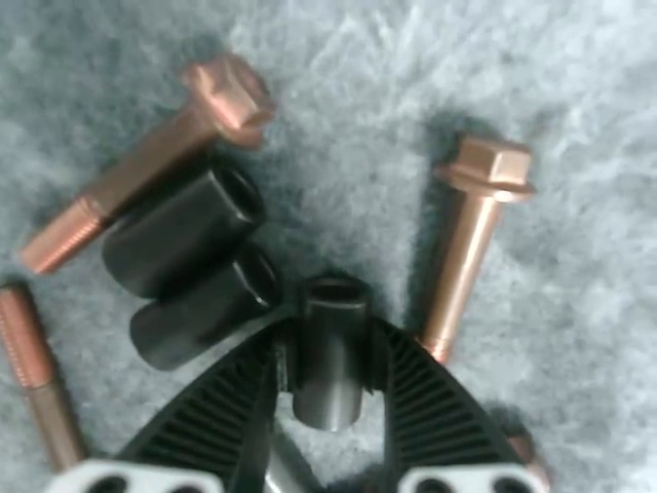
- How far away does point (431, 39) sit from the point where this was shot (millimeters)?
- 99 millimeters
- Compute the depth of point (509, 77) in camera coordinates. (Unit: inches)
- 3.9 inches
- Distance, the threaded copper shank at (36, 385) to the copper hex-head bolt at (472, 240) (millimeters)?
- 127 millimeters
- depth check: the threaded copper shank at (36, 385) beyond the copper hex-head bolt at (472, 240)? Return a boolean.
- true
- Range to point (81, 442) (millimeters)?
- 144 millimeters
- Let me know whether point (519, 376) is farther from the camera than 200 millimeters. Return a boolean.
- false
